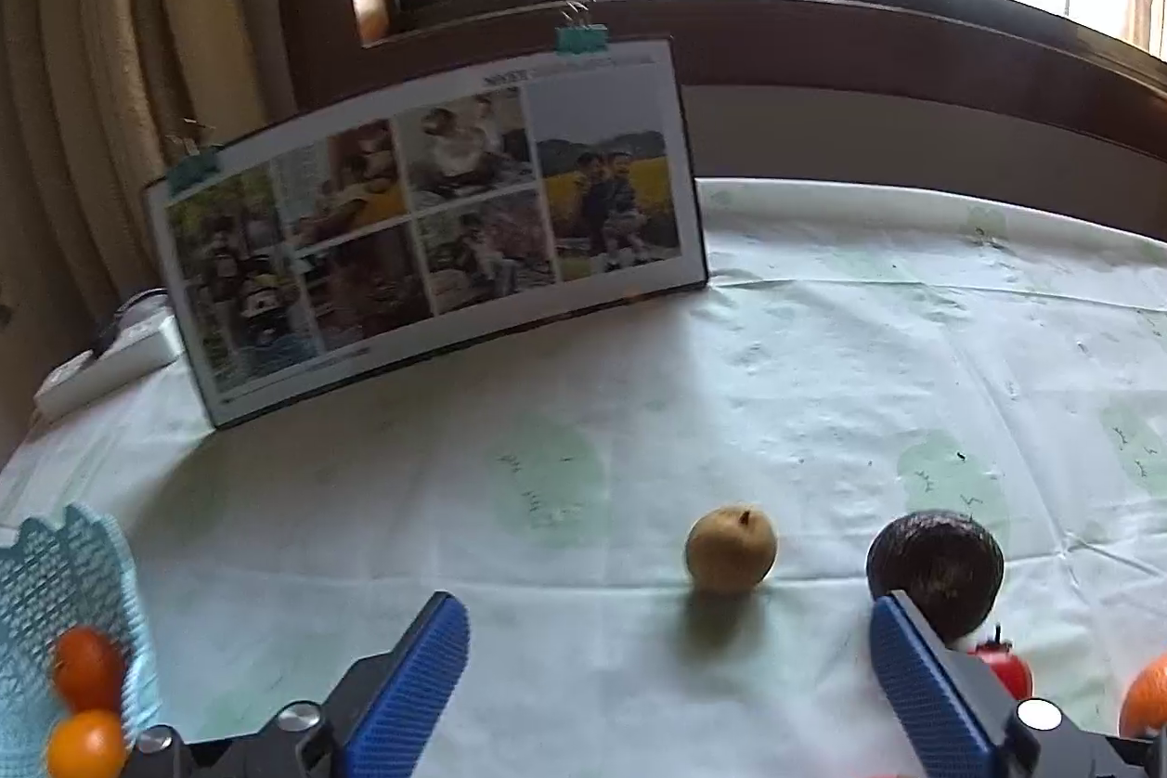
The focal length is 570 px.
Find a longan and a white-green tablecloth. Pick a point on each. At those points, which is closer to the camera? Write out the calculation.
Longan: pixel (732, 547), depth ~ 16.0 cm
White-green tablecloth: pixel (857, 396), depth ~ 23.7 cm
Depths: 16.0 < 23.7
Closer: longan
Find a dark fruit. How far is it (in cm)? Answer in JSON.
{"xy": [936, 573], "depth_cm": 14.7}
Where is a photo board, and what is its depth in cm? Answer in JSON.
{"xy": [430, 229], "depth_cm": 24.8}
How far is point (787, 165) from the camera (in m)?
0.601
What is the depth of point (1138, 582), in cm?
15.6
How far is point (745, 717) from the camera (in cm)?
14.3
